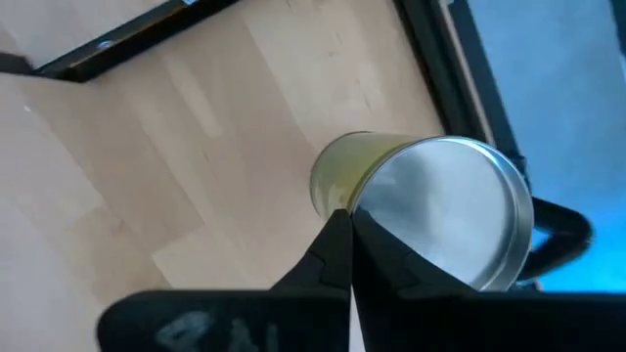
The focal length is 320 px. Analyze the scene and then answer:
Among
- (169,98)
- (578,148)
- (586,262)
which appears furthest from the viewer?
(586,262)

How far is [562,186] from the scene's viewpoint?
0.938 ft

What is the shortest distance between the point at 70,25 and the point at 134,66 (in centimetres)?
4.8

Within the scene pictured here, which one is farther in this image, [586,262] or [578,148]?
[586,262]

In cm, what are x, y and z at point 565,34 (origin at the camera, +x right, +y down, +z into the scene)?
(20.8, -11.4, 25.6)

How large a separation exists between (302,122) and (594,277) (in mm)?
336

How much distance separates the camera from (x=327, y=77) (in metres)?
0.225

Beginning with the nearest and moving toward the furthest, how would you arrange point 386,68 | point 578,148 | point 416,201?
point 416,201
point 386,68
point 578,148

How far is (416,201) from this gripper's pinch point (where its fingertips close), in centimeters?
3.7

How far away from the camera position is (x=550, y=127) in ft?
0.888

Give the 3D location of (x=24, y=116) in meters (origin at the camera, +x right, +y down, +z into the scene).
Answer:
(-0.180, -0.036, 0.196)

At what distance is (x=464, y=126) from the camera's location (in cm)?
24.0

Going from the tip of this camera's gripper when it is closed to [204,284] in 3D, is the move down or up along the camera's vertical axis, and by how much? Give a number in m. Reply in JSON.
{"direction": "down", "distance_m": 0.066}

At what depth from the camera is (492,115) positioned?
0.255 metres

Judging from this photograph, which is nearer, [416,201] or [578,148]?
[416,201]

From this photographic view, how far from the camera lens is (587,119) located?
0.277 metres

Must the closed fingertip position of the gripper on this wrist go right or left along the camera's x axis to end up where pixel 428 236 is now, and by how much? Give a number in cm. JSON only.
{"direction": "right", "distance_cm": 3.7}

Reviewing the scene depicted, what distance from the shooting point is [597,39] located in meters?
0.262

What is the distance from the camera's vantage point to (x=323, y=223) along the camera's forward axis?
0.249 meters

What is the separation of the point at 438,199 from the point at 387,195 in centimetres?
2.1

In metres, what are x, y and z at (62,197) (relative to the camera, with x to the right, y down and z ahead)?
(-0.168, 0.016, 0.209)

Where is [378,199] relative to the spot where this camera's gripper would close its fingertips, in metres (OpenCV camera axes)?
(0.016, -0.008, 0.016)

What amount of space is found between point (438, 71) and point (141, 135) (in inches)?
8.42

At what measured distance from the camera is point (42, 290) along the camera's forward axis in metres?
0.219

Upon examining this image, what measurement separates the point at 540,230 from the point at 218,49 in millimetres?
292

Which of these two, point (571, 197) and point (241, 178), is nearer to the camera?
point (241, 178)
